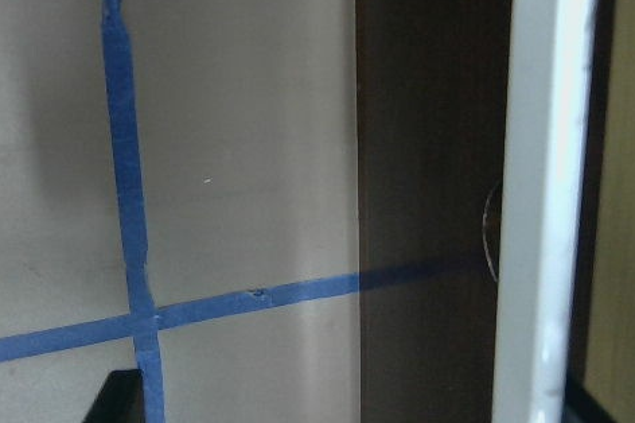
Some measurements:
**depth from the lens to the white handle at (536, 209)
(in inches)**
~5.2 inches

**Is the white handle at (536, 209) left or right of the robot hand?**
Right

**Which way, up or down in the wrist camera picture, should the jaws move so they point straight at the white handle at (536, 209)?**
Up

